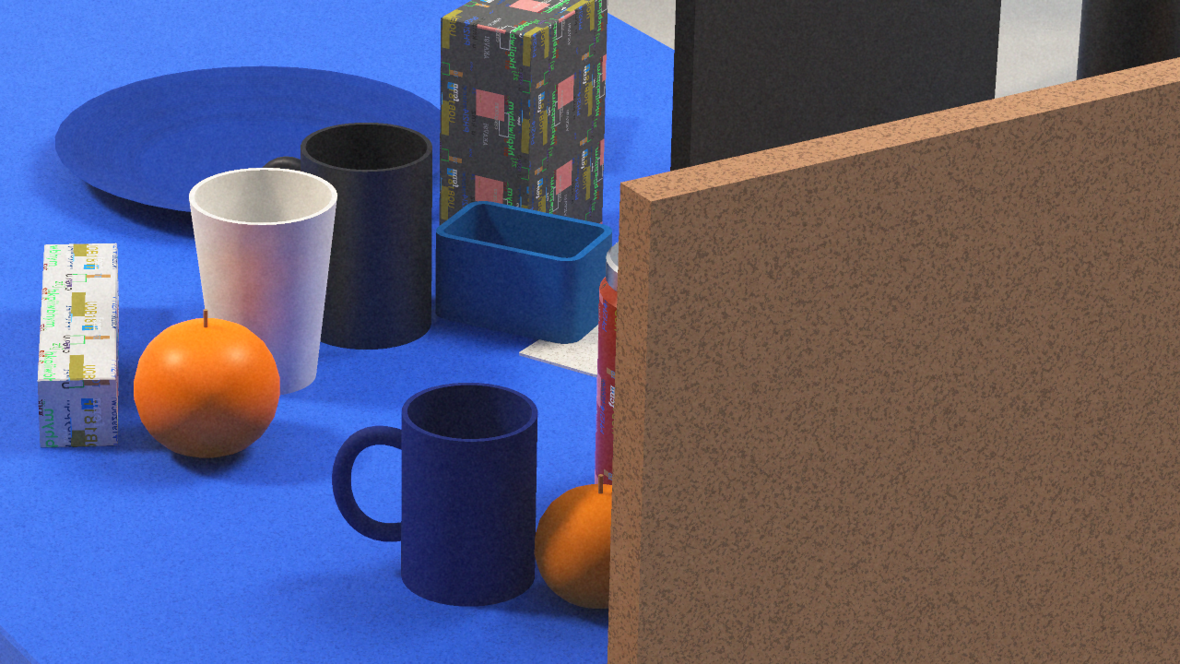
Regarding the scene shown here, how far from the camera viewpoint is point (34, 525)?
218.7 centimetres

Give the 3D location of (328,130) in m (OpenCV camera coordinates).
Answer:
(-0.155, -0.119, 2.412)

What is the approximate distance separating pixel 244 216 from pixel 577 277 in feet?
0.652

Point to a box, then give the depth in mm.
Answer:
(78, 346), 2295 mm

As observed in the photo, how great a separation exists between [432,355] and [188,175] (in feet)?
1.011

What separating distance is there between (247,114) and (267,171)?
372 millimetres

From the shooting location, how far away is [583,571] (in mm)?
2082

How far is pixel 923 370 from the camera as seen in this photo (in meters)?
1.531

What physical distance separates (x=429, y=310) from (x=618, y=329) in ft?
3.152

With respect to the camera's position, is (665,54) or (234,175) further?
(665,54)

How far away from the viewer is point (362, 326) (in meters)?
2.394

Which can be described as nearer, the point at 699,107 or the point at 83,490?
the point at 699,107

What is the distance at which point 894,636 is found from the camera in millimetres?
1574

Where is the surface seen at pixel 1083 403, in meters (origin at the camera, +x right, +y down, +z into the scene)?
(0.192, 0.028, 1.584)

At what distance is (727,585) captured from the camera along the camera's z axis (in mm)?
1517

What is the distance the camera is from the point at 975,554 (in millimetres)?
1582

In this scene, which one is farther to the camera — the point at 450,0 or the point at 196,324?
the point at 450,0

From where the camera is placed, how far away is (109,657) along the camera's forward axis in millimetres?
2057
